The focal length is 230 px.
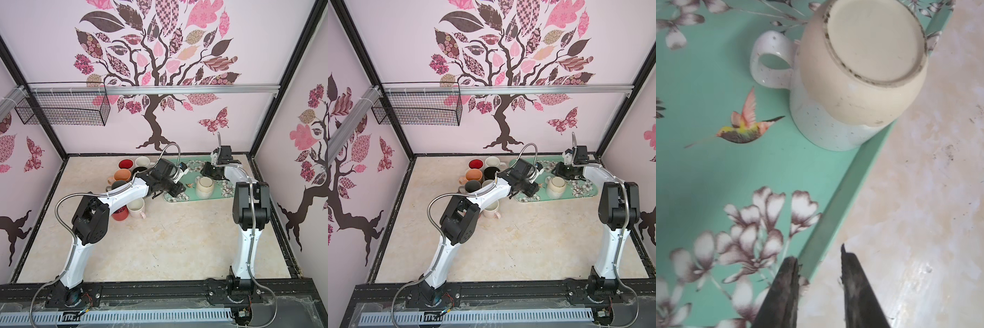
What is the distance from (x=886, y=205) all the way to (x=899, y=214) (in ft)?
0.04

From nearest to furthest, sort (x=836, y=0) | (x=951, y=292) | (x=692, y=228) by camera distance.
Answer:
(x=836, y=0) → (x=692, y=228) → (x=951, y=292)

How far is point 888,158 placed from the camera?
0.758 ft

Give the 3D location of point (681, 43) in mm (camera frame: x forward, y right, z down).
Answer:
(204, -128, -104)

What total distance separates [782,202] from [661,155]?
10.2cm

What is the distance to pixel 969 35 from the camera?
29.2 cm

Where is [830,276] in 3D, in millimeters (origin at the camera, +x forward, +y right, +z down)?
(199, 8, 83)

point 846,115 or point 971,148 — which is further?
point 971,148

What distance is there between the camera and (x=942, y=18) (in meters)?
0.27

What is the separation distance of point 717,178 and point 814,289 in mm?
112

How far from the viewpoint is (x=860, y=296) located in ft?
0.26

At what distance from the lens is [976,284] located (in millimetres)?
224

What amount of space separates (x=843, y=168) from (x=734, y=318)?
0.13 metres

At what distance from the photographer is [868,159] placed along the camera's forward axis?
213 millimetres

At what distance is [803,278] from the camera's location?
0.18m

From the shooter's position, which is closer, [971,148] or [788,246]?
[788,246]

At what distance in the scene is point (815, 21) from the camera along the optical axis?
140 millimetres

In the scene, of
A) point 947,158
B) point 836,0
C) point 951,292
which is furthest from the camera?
point 947,158

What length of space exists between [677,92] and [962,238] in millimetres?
287

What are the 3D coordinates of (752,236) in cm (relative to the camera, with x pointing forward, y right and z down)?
(18.9, -5.3, 5.1)

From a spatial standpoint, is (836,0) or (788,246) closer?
(836,0)

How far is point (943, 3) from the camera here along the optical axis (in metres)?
0.28

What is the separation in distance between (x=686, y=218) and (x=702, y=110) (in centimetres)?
8.3
